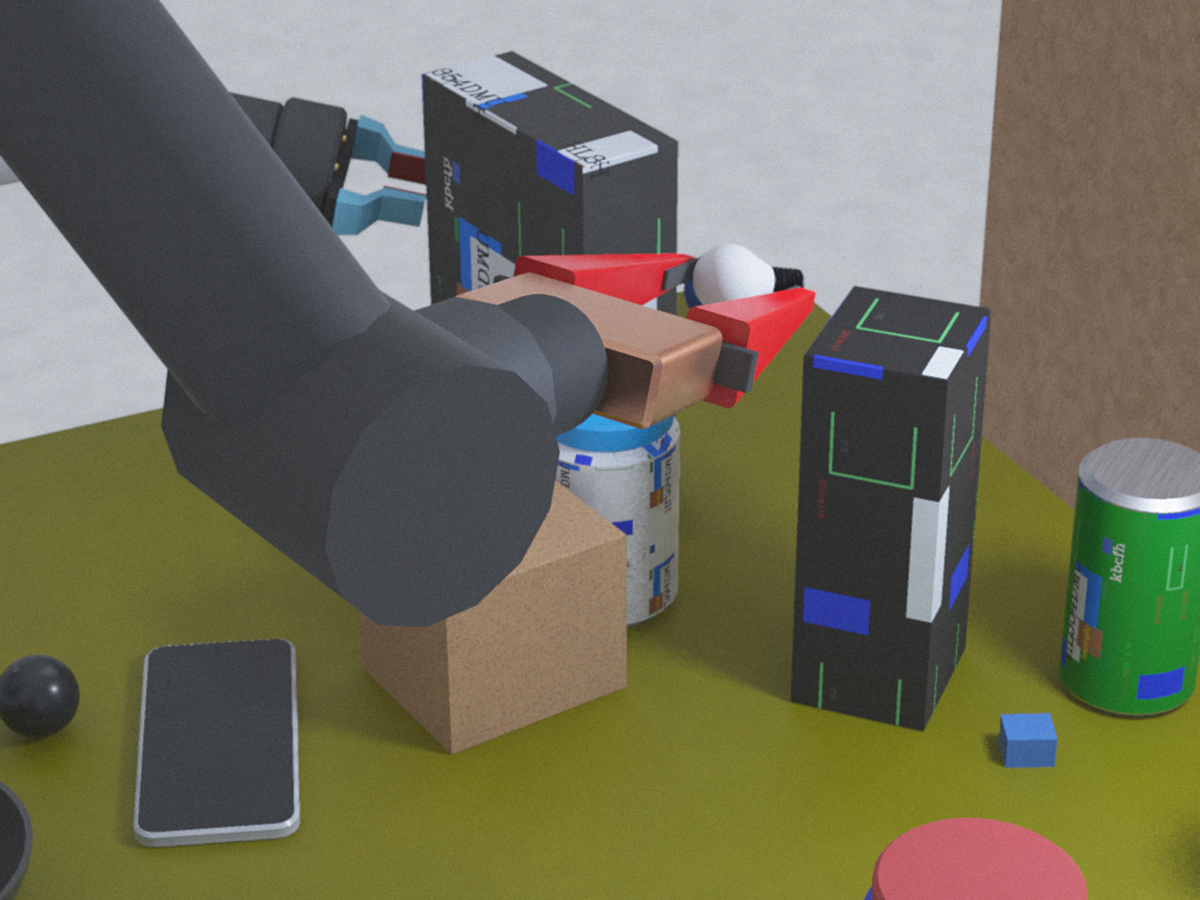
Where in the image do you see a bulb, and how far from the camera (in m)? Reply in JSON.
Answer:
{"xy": [739, 275], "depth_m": 1.044}

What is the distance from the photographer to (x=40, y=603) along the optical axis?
136.6 centimetres

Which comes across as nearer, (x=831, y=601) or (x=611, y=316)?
(x=611, y=316)

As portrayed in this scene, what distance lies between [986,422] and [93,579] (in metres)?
0.704

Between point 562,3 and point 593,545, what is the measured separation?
312.0 cm

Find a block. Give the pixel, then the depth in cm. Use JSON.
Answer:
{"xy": [1027, 740], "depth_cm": 123.2}

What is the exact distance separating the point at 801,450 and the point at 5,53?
559 millimetres

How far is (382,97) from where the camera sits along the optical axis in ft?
12.882

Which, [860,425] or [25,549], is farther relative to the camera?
[25,549]

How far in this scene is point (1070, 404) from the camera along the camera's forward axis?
5.688 feet

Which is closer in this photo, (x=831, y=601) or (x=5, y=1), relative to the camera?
(x=5, y=1)

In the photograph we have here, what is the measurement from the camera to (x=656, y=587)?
1.335m

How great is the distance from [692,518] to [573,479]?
155 mm

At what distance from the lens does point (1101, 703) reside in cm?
127.1

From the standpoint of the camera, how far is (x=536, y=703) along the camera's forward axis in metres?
1.267

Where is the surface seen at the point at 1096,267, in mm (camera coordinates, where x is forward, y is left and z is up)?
(1671, -314, 115)

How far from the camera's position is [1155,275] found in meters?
1.615

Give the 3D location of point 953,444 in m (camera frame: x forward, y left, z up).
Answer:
(1.205, -0.161, 0.003)

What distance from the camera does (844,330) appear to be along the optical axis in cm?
121.0
